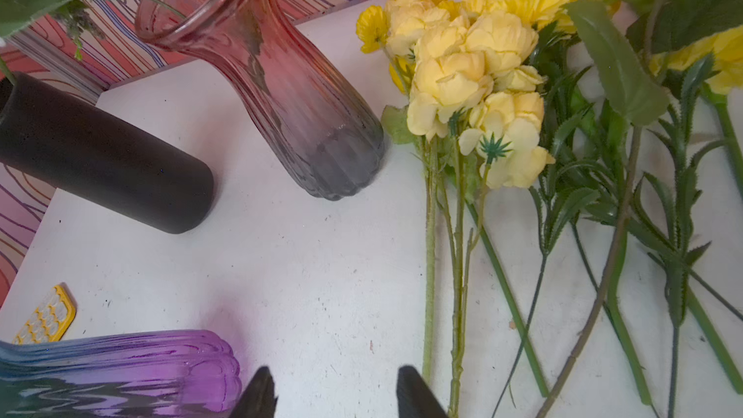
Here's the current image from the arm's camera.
Operator: For a straight-on approach to the purple vase at x=107, y=386, what lateral and vertical repositioning does the gripper need first?
Robot: left by 15.8 cm, then down by 12.5 cm
Operator: Need to align with the loose yellow flowers at x=476, y=70: what's my horizontal and vertical correction?
Robot: right by 10.0 cm, then up by 5.7 cm
Operator: What's the remaining forward stroke to the purple vase at x=107, y=386?
Robot: 8.6 cm
Operator: I need the approach-axis distance from the fingertips to the loose yellow flowers at x=476, y=70.
Robot: 18.7 cm
